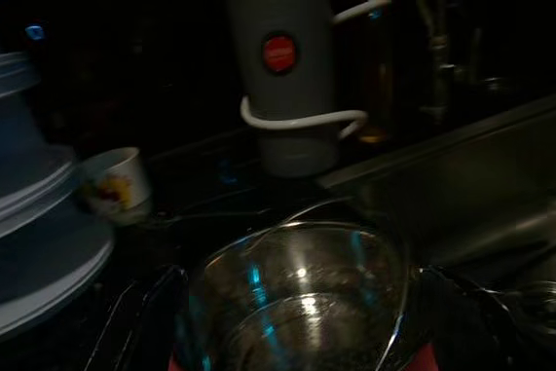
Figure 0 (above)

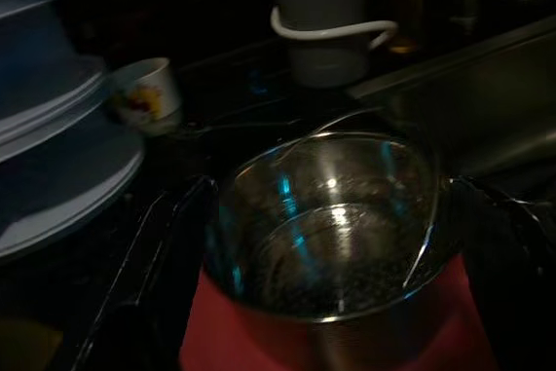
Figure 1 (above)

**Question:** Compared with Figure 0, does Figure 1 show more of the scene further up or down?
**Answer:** down

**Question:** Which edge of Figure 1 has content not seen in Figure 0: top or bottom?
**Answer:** bottom

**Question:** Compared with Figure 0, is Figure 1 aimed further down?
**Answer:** yes

